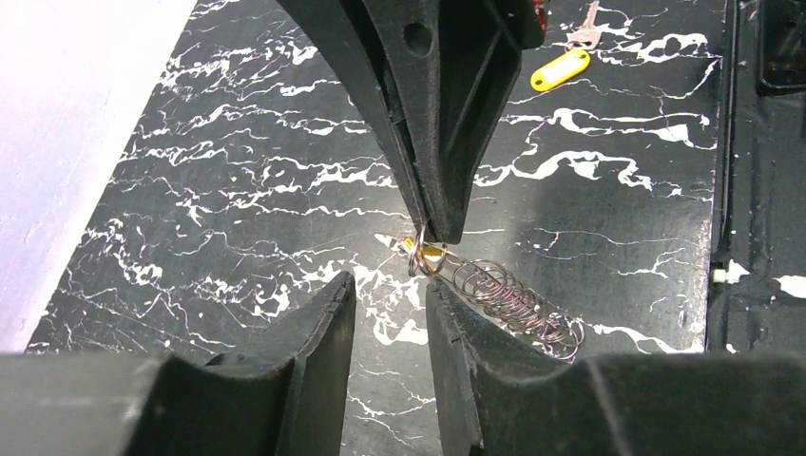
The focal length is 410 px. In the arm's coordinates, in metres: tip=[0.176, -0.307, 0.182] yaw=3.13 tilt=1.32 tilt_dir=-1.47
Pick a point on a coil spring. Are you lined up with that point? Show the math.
Coil spring: pixel (555, 328)
Going straight down, the gripper lands at: (487, 346)
Error right in the image ≈ 0.047 m
Error up in the image ≈ 0.009 m
Image right, in the arm's axes = (cos(yaw), sin(yaw)) = (cos(3.13), sin(3.13)) = (-1.000, 0.012)
Image up, in the arm's axes = (-sin(yaw), cos(yaw)) = (-0.012, -1.000)
Move = error right × image right + error up × image up = 0.047 × (-1.000, 0.012) + 0.009 × (-0.012, -1.000) = (-0.047, -0.008) m
New position = tip + move = (0.176, -0.307) + (-0.047, -0.008) = (0.129, -0.315) m
Distance to move = √((-0.047)² + (-0.008)²) = 0.048 m
Lined up (within 0.02 m)? 0.048 ≥ 0.02, so no
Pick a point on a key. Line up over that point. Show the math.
Key: pixel (583, 40)
Going straight down, the gripper lands at: (487, 346)
Error right in the image ≈ 0.105 m
Error up in the image ≈ 0.243 m
Image right, in the arm's axes = (cos(yaw), sin(yaw)) = (cos(3.13), sin(3.13)) = (-1.000, 0.012)
Image up, in the arm's axes = (-sin(yaw), cos(yaw)) = (-0.012, -1.000)
Move = error right × image right + error up × image up = 0.105 × (-1.000, 0.012) + 0.243 × (-0.012, -1.000) = (-0.108, -0.242) m
New position = tip + move = (0.176, -0.307) + (-0.108, -0.242) = (0.068, -0.549) m
Distance to move = √((-0.108)² + (-0.242)²) = 0.265 m
Lined up before moving (within 0.02 m)? 0.265 ≥ 0.02, so no
